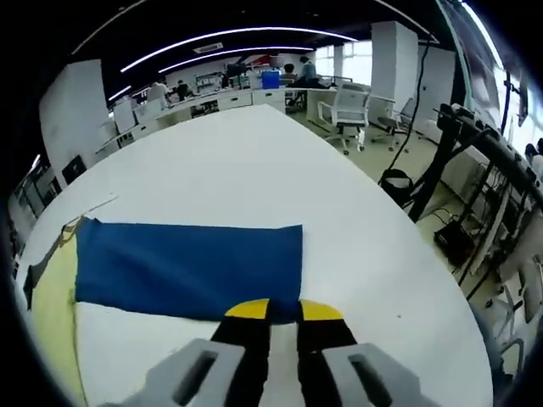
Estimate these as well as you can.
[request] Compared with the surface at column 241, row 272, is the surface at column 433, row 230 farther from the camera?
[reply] Yes.
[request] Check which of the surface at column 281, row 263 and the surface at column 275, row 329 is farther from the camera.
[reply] The surface at column 281, row 263.
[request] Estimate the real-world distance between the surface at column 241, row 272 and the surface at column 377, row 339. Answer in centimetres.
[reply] About 13 cm.
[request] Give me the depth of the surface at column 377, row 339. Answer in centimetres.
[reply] About 10 cm.
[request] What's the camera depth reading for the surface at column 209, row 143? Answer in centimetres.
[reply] About 40 cm.
